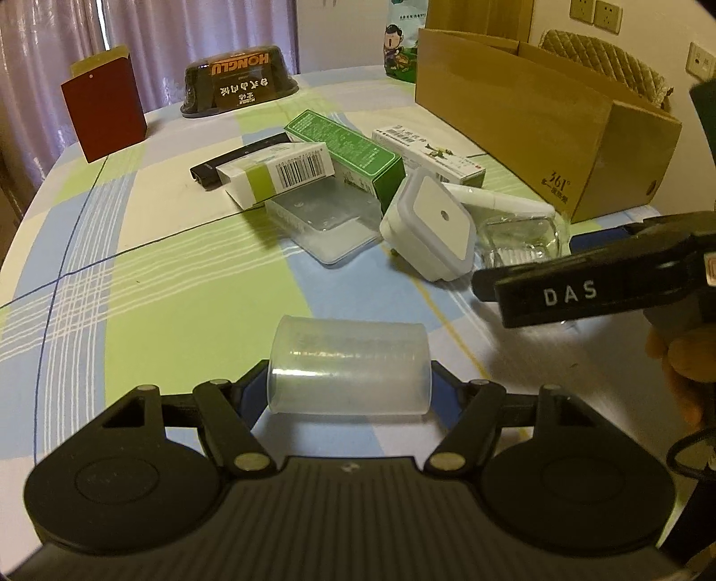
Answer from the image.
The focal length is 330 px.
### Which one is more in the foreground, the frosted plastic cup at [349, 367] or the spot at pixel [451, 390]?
The spot at pixel [451, 390].

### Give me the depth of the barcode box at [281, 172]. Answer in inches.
8.3 inches.

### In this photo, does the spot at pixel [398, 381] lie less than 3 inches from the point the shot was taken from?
No.

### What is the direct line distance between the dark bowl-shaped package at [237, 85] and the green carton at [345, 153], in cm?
35.9 centimetres.

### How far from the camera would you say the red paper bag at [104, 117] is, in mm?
347 millimetres.

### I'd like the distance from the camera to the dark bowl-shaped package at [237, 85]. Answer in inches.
17.6 inches.

